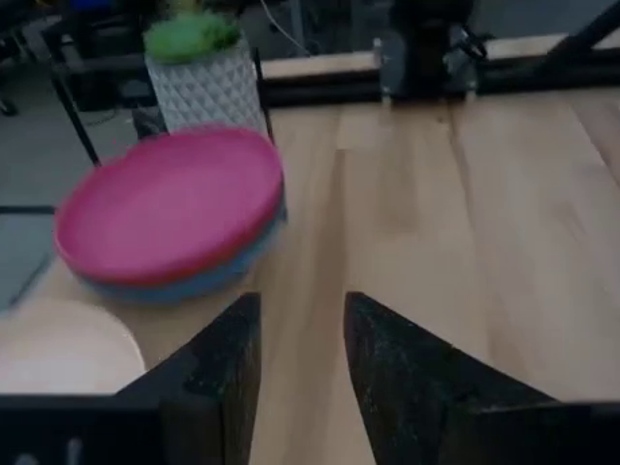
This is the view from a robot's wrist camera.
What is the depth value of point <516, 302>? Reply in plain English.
Point <516, 302> has a depth from the camera of 36 centimetres.
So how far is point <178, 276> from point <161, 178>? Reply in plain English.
Going straight from point <178, 276> to point <161, 178> covers 15 centimetres.
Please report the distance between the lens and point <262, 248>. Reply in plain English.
In this image, the depth of point <262, 248> is roughly 34 centimetres.
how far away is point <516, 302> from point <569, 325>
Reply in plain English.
The real-world distance between point <569, 325> and point <516, 302> is approximately 4 centimetres.
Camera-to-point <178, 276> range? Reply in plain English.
The distance from the camera to point <178, 276> is 30 centimetres.
